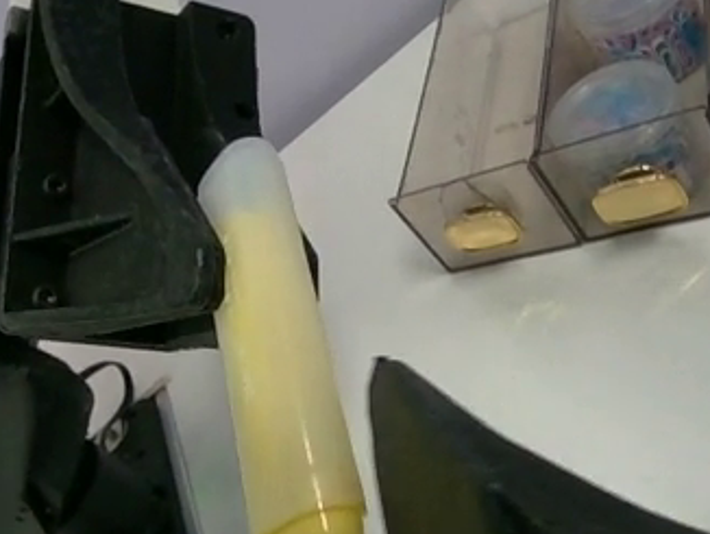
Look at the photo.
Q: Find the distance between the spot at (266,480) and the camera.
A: 0.140 m.
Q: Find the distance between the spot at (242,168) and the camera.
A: 0.170 m.
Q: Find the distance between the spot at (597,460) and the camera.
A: 0.382 m.
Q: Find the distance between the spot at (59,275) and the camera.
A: 0.217 m.
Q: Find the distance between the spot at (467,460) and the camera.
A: 0.101 m.
